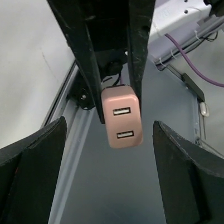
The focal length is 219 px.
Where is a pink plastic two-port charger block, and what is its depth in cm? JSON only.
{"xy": [121, 122], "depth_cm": 15.5}
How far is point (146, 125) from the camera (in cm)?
65.1
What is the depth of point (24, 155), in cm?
8.5
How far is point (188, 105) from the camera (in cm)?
87.5
